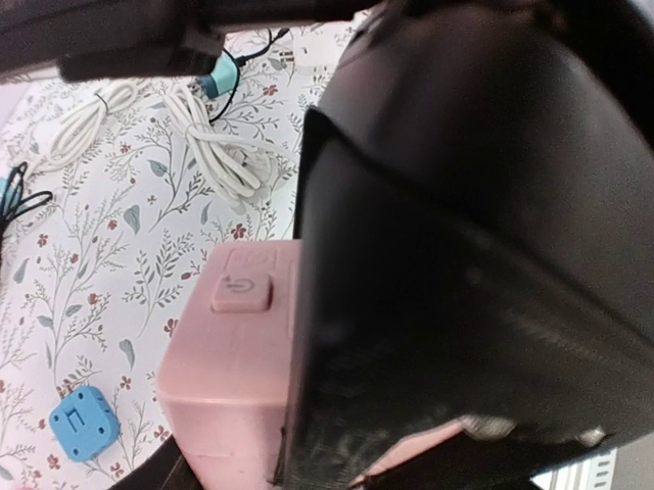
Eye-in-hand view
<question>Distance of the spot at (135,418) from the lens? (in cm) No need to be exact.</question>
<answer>24 cm</answer>
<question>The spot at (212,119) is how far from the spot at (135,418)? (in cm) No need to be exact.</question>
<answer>31 cm</answer>
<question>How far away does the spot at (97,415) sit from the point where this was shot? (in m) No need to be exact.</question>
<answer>0.23 m</answer>
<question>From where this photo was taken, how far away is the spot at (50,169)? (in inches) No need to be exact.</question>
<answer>13 in</answer>
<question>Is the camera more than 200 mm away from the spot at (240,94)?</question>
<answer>yes</answer>
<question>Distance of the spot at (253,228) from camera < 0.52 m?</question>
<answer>yes</answer>
